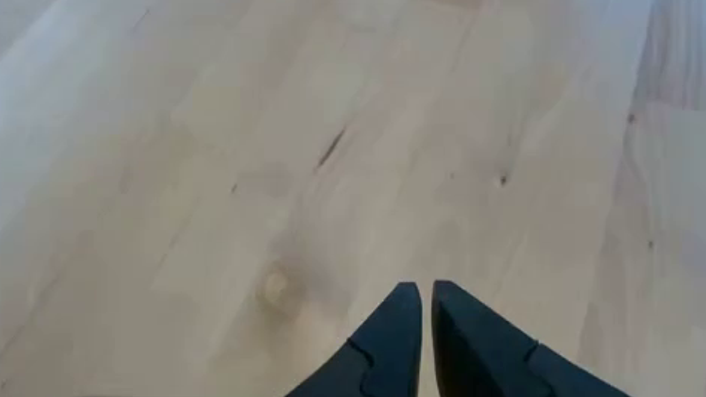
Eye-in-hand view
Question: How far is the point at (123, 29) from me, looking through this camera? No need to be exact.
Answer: 32 cm.

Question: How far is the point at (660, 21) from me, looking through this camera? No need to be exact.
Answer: 28 cm.

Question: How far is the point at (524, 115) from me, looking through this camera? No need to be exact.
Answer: 25 cm.

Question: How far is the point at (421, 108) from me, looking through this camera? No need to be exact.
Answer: 26 cm.

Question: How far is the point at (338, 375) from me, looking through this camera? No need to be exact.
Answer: 6 cm.

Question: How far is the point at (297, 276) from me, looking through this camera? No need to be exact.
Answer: 22 cm.

